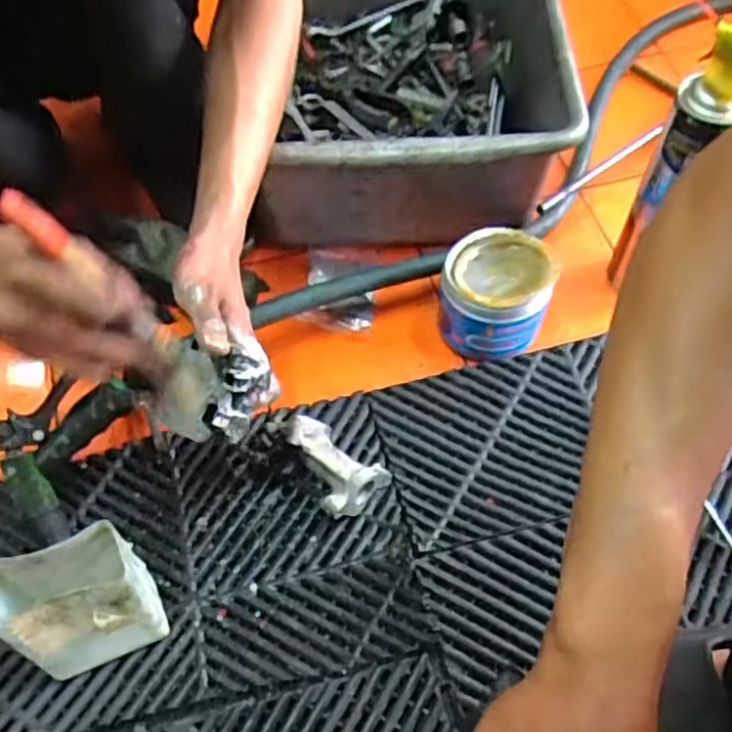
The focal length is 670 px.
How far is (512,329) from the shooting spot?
0.646 metres

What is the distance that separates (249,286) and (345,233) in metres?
0.115

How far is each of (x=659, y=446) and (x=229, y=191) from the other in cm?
38.3

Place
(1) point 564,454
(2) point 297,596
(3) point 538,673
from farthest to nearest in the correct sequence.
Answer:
(1) point 564,454 > (2) point 297,596 > (3) point 538,673

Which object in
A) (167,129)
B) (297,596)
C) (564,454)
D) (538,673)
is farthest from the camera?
(167,129)

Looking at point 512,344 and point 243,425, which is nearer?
point 243,425

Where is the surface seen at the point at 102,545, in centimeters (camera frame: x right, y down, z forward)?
(-19.8, 13.9, 49.5)

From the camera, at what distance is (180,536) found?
0.587 meters

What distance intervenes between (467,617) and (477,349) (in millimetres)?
266

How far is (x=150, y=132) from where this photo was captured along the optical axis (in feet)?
2.309

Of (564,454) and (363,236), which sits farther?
(363,236)

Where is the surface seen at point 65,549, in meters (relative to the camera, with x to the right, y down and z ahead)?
(-0.220, 0.138, 0.481)

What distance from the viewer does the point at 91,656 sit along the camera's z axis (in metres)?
0.495

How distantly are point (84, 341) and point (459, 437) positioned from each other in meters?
0.340

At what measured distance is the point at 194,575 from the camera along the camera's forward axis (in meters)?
0.563

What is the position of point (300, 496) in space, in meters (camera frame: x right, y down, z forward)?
(-0.059, 0.125, 0.608)

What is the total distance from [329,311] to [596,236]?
35.0 cm

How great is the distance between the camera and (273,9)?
24.48 inches

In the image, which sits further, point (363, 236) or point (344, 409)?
point (363, 236)

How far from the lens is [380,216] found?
2.415 ft

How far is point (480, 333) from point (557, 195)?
214 millimetres

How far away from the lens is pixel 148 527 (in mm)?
595

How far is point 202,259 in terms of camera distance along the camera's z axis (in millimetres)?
524
